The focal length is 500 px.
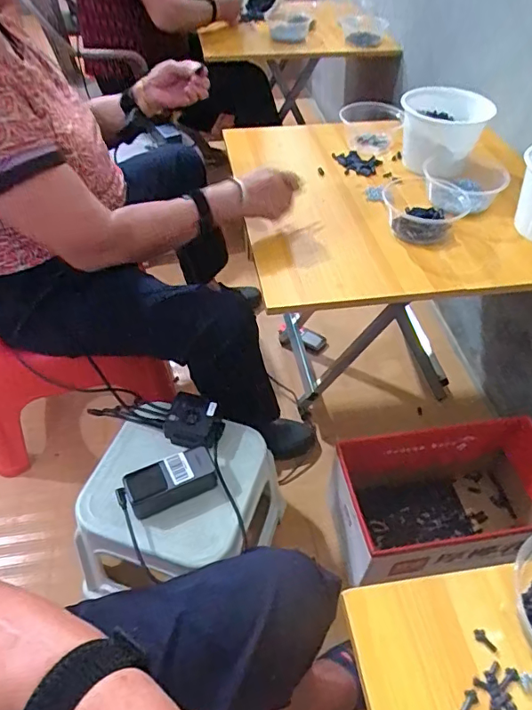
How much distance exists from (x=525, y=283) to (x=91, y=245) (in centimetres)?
66.1

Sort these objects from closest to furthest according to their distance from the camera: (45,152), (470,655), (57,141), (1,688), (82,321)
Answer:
1. (1,688)
2. (470,655)
3. (45,152)
4. (57,141)
5. (82,321)

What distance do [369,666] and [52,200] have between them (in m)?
0.680

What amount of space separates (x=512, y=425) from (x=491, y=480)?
0.179 m

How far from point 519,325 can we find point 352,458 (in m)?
0.537

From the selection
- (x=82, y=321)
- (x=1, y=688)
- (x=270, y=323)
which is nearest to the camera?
(x=1, y=688)

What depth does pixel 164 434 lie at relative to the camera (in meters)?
0.846

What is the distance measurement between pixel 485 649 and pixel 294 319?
40.23 inches

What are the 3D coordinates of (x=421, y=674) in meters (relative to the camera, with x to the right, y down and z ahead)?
(0.125, 0.258, 0.406)

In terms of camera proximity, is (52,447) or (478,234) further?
(52,447)

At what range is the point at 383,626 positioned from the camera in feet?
1.404

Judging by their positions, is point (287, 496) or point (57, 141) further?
point (287, 496)

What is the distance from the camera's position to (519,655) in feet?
1.362

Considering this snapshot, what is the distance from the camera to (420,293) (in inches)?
29.56

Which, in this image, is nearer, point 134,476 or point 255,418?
point 134,476

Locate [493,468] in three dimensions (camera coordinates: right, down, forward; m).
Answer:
(0.491, 0.245, 1.089)

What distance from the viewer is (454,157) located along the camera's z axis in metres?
0.943

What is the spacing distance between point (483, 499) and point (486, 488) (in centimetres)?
2.6

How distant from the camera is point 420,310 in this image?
1378mm

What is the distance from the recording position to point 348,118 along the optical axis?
1.123 m

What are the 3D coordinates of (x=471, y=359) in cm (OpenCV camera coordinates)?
(54.4, 1.3, 133.7)

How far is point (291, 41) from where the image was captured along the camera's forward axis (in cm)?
159.9

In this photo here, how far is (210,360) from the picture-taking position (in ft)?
3.098
